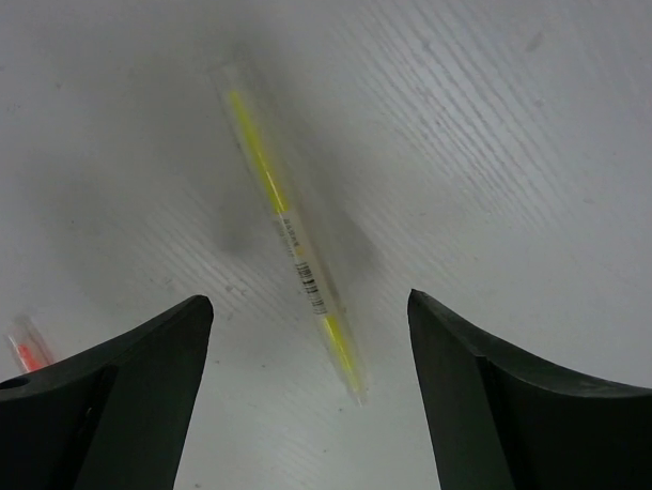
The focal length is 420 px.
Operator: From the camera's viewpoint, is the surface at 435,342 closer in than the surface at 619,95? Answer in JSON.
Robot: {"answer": true}
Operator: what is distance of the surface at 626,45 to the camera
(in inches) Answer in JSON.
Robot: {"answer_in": 5.8}
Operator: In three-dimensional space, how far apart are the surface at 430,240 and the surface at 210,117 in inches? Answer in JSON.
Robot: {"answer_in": 3.8}
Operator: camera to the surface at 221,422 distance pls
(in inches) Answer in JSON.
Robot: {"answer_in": 8.0}
